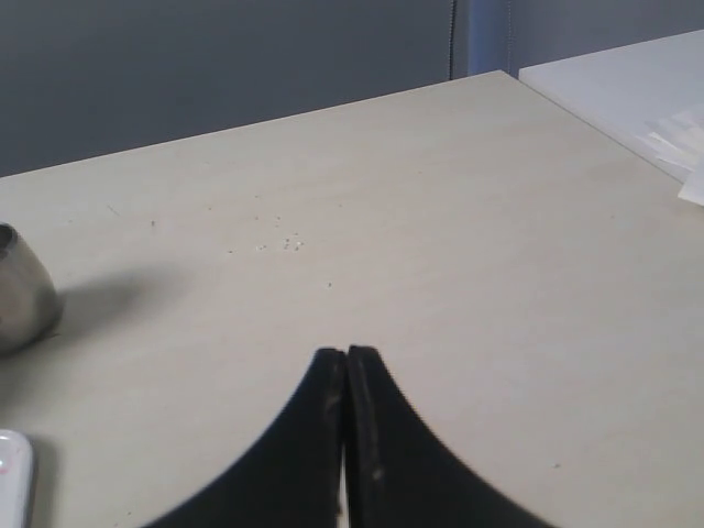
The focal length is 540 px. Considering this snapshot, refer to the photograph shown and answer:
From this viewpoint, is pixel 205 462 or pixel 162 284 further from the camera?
pixel 162 284

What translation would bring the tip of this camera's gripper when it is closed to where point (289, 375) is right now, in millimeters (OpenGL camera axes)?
(-38, -53, -226)

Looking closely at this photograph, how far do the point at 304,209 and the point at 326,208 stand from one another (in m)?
0.021

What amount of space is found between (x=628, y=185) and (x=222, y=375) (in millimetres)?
367

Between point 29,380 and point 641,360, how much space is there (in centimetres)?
39.4

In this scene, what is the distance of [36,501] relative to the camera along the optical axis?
29.8 cm

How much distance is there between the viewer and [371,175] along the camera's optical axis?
53.6cm

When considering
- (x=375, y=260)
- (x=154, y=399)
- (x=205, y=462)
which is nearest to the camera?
(x=205, y=462)

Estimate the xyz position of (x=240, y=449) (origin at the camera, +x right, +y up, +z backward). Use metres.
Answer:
(-0.062, -0.117, -0.308)

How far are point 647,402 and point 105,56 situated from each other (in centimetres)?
81.4

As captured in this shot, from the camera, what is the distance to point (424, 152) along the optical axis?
0.559 metres

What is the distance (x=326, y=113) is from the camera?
2.192ft

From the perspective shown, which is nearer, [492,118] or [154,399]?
[154,399]

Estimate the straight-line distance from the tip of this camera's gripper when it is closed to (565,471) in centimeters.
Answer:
20.8

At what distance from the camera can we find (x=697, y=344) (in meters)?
0.328

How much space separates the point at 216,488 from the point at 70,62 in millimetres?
880

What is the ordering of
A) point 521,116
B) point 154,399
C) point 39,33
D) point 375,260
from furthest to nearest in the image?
point 39,33 > point 521,116 > point 375,260 > point 154,399

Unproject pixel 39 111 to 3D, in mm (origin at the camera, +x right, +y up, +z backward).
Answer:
(-468, 195, -822)

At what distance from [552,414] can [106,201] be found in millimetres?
462

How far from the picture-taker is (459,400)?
31.6 centimetres

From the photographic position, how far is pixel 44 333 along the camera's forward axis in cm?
40.3

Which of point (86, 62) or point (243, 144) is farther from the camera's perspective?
point (86, 62)

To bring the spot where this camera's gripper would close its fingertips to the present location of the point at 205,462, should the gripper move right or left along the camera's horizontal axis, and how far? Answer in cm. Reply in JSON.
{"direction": "left", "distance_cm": 8.0}

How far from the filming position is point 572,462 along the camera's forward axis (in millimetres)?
279

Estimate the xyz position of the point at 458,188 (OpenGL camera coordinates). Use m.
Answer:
(0.098, 0.049, -0.497)

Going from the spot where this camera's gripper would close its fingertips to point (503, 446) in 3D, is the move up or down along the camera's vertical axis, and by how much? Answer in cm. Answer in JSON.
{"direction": "down", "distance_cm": 7.7}

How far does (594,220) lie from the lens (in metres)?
0.435
